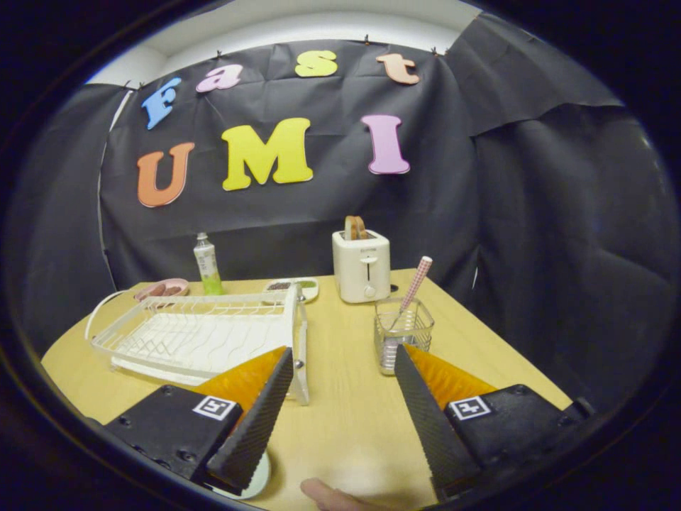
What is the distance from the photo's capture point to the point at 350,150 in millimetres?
777

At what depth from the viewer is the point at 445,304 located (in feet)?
1.583

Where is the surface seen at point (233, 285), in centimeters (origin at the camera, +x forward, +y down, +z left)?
(69.6, 11.3, 35.8)

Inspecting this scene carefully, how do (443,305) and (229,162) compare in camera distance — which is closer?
(443,305)

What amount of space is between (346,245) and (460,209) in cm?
60.6

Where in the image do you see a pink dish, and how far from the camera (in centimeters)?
(162, 289), 60.1 centimeters

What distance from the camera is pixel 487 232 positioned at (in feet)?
2.603

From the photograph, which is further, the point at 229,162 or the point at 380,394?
the point at 229,162

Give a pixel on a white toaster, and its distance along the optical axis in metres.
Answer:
[361, 266], 0.511 metres

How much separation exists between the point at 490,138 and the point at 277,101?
2.868 ft

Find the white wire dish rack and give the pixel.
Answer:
(199, 333)

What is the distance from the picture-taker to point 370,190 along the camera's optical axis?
2.674 ft

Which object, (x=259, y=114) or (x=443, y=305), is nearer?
(x=443, y=305)

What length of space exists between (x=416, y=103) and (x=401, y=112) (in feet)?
0.324

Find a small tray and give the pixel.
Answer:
(293, 286)

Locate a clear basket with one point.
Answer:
(403,333)

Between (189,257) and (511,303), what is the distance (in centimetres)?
126.1

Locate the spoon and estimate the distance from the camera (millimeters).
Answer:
[416,284], 278 millimeters

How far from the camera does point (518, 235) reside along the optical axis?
617mm

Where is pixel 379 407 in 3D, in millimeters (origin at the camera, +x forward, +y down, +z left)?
(229, 225, -48)

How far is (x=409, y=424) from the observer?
190 mm

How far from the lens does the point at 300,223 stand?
813 millimetres

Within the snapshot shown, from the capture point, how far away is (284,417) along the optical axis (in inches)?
8.16
